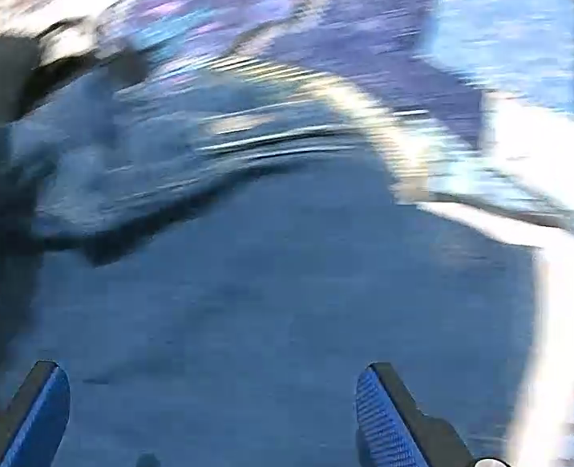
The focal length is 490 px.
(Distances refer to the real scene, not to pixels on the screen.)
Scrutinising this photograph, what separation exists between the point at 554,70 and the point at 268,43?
0.317 meters

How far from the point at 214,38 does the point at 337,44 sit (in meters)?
0.118

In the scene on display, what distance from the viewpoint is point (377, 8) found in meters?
0.473

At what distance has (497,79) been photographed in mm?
446

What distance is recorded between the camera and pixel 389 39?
45.8cm

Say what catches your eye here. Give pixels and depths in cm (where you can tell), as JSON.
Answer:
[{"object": "dark blue garment", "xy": [264, 326]}, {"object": "patterned bedspread", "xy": [505, 38], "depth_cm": 47.7}]

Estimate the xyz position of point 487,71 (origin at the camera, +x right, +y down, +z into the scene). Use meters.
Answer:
(0.206, -0.162, 0.454)

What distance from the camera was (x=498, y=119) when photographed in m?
0.400

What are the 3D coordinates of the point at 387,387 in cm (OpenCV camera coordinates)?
(2.3, 3.3, 10.2)

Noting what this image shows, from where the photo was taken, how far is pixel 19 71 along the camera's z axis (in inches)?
14.84

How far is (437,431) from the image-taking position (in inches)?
3.43

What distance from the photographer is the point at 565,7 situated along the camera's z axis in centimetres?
49.0

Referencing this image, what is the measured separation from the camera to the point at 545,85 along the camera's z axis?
0.454 metres

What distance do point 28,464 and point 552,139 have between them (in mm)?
446
